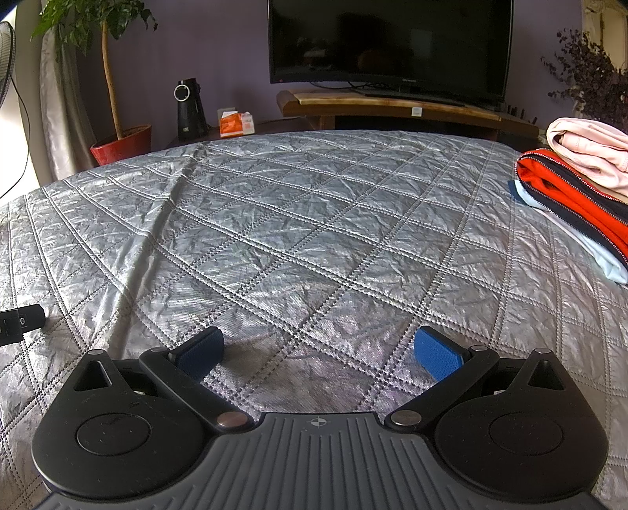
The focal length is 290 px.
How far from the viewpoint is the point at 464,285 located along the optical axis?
19.1 cm

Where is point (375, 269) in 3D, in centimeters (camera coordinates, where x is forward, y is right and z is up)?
(20.5, 4.0, -0.2)

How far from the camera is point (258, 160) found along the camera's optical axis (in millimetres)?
381

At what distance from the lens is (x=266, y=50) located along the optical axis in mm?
1041

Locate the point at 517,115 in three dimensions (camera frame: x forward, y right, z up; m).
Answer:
(1.306, 1.203, 0.921)

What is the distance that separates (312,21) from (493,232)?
1.004m

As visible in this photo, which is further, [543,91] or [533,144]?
[543,91]

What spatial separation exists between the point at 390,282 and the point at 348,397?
0.089 metres

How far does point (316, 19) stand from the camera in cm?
76.6

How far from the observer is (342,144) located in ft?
1.410

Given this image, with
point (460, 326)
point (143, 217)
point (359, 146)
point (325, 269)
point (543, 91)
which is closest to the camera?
point (460, 326)

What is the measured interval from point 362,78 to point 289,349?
43.61 inches

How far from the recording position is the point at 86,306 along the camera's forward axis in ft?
0.561

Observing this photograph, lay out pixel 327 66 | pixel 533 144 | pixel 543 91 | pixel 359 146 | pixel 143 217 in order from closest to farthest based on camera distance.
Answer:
1. pixel 143 217
2. pixel 359 146
3. pixel 327 66
4. pixel 533 144
5. pixel 543 91

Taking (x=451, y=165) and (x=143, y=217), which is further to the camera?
(x=451, y=165)

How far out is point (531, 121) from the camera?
1.330 m

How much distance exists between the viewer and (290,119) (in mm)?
1176

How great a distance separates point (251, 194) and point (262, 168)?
0.077 metres

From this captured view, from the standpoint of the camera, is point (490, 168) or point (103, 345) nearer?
point (103, 345)

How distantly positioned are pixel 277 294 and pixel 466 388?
13.9cm

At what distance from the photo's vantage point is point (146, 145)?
2.885 ft

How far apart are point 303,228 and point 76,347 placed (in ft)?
0.667

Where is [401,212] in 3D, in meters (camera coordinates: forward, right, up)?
(0.269, 0.078, 0.052)
